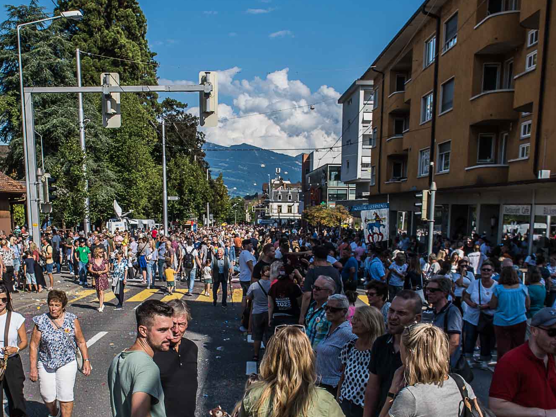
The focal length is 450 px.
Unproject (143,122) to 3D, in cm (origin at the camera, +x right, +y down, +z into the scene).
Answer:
(-970, -613, 3090)

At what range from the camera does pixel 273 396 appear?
8.15ft

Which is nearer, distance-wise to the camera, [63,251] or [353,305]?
[353,305]

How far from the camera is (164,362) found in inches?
123

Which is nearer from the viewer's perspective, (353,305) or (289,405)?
(289,405)

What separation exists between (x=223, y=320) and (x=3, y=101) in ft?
90.7

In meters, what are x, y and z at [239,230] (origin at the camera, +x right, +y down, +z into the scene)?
(-2.88, 1.53, 31.13)

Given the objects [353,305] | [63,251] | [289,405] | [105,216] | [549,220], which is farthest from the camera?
[105,216]

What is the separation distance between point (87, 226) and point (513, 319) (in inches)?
607

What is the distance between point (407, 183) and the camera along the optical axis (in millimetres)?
28060

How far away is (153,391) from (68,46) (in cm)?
3208

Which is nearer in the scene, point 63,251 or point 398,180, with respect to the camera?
point 63,251

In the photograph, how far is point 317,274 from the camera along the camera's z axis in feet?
21.1

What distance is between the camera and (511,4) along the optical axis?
63.7 feet

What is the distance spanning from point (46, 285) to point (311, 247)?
29.7 ft

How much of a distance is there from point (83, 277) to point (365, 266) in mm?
9628

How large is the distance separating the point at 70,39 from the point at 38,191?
24.5 meters

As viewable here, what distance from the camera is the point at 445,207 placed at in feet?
82.3

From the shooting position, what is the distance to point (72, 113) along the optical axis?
89.2 feet

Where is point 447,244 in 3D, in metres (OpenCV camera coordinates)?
(6.01, 1.30, 17.73)

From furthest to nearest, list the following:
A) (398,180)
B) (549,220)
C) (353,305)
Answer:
(398,180) → (549,220) → (353,305)

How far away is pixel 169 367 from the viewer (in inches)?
124

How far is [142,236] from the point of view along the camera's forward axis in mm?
18598
